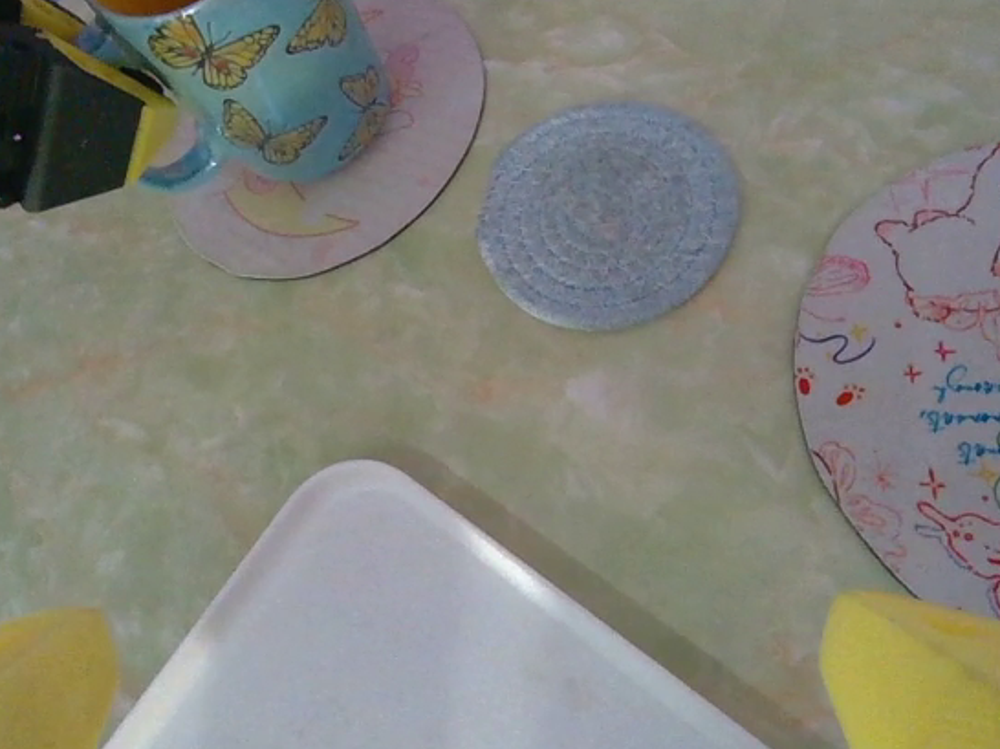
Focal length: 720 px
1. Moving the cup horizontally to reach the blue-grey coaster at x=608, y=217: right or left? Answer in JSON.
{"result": "right"}
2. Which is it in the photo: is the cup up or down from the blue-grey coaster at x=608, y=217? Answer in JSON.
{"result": "up"}
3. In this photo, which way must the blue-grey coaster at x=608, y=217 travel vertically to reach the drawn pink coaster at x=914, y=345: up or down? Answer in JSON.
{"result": "down"}
